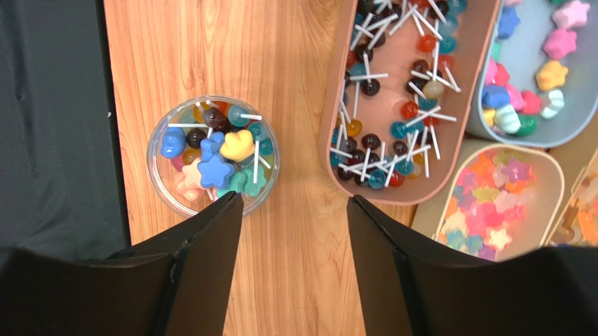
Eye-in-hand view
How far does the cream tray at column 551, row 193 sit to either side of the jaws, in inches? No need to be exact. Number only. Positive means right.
9
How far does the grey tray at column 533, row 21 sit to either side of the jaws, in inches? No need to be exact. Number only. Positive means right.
8
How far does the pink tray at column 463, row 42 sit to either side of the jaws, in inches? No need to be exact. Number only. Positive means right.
5
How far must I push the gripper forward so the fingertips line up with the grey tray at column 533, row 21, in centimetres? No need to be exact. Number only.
17
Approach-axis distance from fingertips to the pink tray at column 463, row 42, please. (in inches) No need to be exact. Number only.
5
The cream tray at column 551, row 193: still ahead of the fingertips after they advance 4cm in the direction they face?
Yes
